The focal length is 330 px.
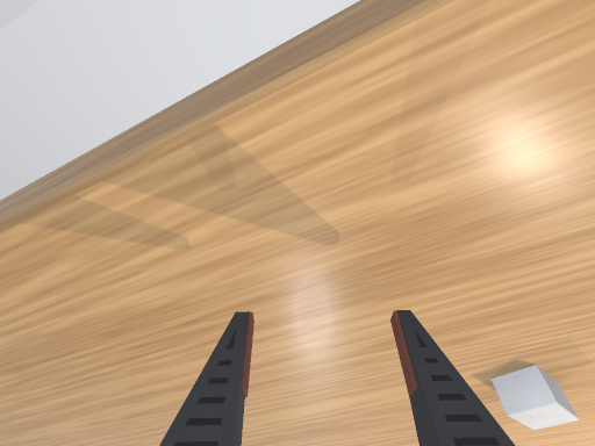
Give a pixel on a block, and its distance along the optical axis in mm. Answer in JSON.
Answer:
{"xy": [533, 398], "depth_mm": 190}

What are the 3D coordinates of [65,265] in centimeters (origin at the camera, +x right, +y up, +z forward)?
(-8.5, -1.6, 12.2)

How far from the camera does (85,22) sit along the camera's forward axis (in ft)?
2.305

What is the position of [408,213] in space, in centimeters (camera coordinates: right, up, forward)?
(3.7, 0.3, 11.0)

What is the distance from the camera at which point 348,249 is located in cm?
12.1

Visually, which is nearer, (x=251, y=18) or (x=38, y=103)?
(x=251, y=18)

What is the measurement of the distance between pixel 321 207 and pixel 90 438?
0.296 metres

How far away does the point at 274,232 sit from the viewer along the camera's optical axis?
11.4cm

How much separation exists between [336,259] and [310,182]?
0.123 ft

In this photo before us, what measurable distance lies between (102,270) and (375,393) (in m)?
0.184

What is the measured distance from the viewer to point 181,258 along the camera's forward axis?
0.122m

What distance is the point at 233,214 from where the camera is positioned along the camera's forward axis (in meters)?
0.108

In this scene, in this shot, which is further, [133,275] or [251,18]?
[251,18]

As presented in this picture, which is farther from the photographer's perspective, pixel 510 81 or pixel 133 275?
pixel 133 275

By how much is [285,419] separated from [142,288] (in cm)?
17.9

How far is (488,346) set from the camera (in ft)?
0.589

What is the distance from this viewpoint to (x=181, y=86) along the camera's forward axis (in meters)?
0.800

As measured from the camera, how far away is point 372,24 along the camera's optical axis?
7.6 centimetres
